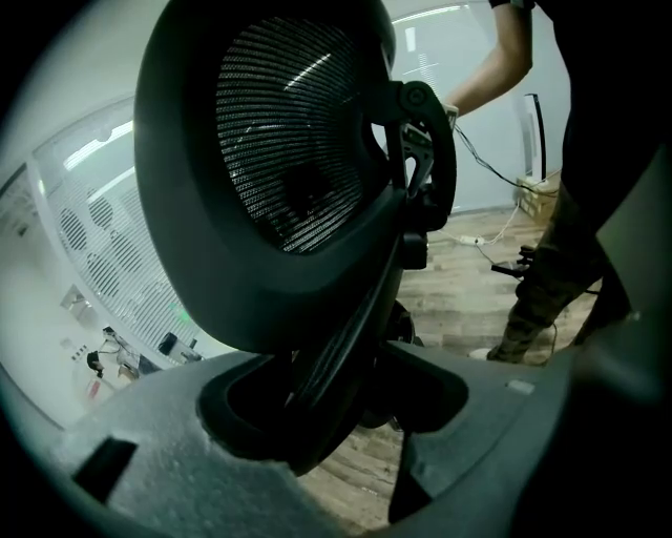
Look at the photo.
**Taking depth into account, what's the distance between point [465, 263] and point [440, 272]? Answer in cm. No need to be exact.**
24 cm

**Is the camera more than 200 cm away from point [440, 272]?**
no

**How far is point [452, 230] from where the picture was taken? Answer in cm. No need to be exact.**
144 cm

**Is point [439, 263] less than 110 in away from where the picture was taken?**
yes

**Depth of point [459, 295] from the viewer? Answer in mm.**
959 mm

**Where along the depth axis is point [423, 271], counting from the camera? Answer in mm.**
1265 mm

